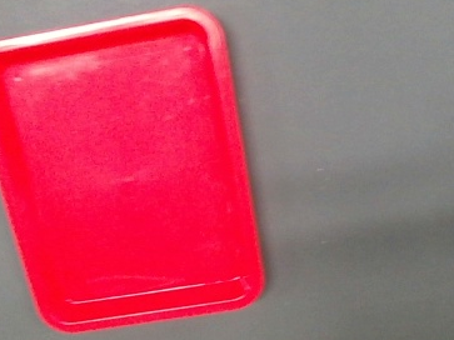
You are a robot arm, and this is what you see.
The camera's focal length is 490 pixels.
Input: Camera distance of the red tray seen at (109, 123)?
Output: It's roughly 53.1 cm from the lens.
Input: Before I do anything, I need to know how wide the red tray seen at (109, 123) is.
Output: It's about 26.8 cm across.
